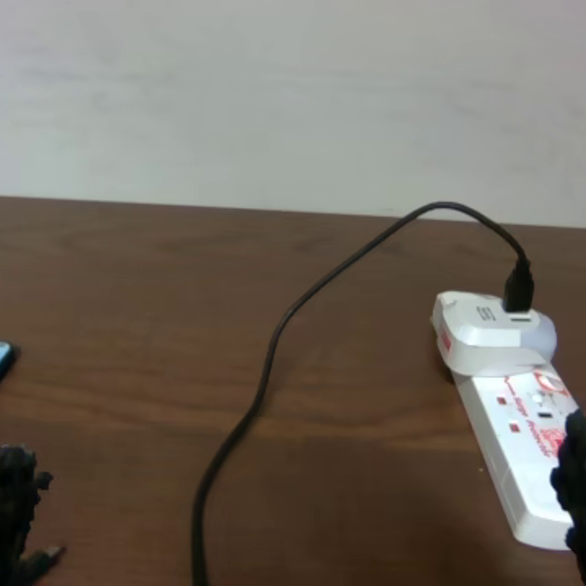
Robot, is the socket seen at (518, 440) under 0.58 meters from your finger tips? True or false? True.
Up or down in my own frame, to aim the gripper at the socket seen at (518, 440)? Down.
